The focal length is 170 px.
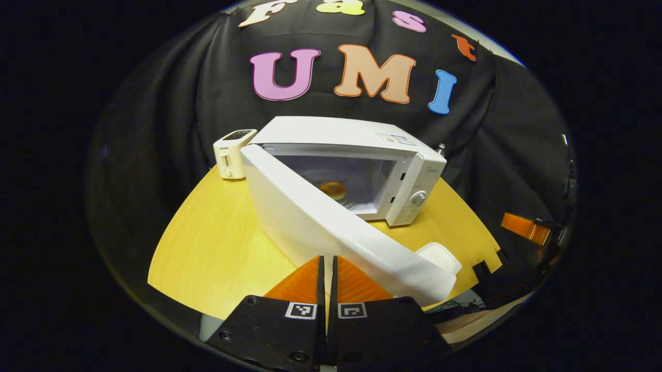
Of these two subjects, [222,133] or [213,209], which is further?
[222,133]

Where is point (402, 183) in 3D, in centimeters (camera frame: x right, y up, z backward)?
(15.9, 1.6, -34.5)

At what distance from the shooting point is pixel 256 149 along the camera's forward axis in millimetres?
248

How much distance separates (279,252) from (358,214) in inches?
8.43

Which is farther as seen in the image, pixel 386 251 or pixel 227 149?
pixel 227 149

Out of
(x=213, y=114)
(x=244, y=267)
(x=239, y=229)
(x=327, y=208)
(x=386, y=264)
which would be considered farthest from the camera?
(x=213, y=114)

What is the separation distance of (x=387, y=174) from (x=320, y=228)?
0.264m

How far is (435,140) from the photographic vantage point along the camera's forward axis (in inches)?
28.08

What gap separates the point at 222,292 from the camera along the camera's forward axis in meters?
0.213

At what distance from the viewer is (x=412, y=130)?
0.702m

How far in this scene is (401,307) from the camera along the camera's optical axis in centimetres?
6.1

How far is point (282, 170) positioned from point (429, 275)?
0.209 meters

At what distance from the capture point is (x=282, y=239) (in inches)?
10.55

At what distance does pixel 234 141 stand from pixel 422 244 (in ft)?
2.274

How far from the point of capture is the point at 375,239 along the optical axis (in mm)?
134

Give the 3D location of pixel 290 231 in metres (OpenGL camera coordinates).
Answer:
(-0.055, -0.064, -0.213)

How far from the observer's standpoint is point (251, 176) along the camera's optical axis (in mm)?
247

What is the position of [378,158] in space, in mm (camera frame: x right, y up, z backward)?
(91, 67, -301)

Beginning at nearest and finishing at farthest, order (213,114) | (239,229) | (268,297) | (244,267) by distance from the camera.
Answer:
(268,297)
(244,267)
(239,229)
(213,114)

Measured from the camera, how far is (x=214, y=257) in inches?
11.01

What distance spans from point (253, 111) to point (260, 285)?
78.2cm

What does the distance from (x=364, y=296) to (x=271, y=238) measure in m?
0.312

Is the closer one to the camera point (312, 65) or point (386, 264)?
point (386, 264)
